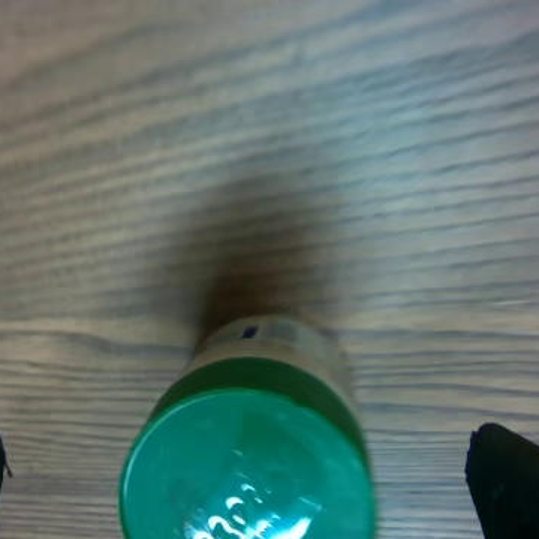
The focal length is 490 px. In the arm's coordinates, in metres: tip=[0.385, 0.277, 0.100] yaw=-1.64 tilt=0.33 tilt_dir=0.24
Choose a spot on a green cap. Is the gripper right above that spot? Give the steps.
Green cap: pixel (244, 470)
Going straight down, the gripper lands at: (245, 410)
Offset right in the image ~ 0.000 m
Offset up in the image ~ -0.014 m
Image right, in the arm's axes = (cos(yaw), sin(yaw)) = (cos(-1.64), sin(-1.64)) = (-0.069, -0.998)
Image up, in the arm's axes = (-sin(yaw), cos(yaw)) = (0.998, -0.069)
Move = offset right * image right + offset up * image up = 0.000 * (-0.069, -0.998) + (-0.014) * (0.998, -0.069) = (-0.014, 0.001) m
New position = tip + move = (0.385, 0.277) + (-0.014, 0.001) = (0.371, 0.278) m
Distance to move = sqrt((-0.014)**2 + 0.001**2) = 0.014 m
Lined up (within 0.02 m)? 0.014 < 0.02, so yes
